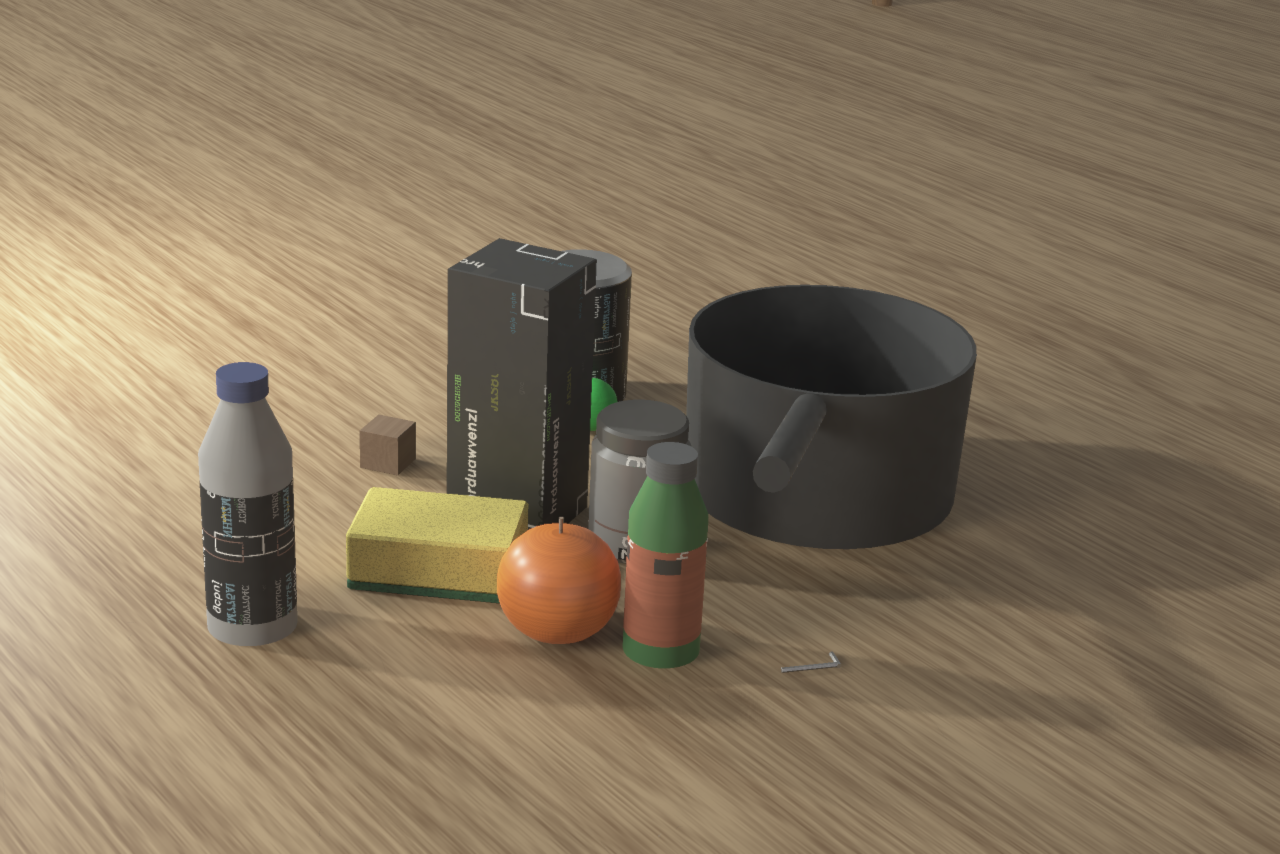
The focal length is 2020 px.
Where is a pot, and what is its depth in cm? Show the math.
Position in the image: (858, 441)
Opposite edges: (687, 410), (965, 423)
Size in pixels = √((965 − 687)² + (423 − 410)²) = 278 px
True size ≈ 19.0 cm
Distance from the camera = focal length × true size ÷ size in pixels = 2020 × 19.0 ÷ 278 = 138.1 cm
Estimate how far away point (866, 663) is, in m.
1.238
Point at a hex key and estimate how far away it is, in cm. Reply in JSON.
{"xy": [814, 666], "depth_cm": 122.8}
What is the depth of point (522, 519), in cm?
130.5
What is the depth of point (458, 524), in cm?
129.2
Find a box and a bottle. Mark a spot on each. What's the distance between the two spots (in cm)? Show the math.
Box: pixel (521, 377), depth ≈ 130.7 cm
Bottle: pixel (666, 561), depth ≈ 119.0 cm
Offset across the image ≈ 14.4 cm
Depth offset = 130.7 − 119.0 = 11.7 cm
Distance = √(offset across the image² + depth offset²) = √(14.4² + 11.7²) = 18.6 cm
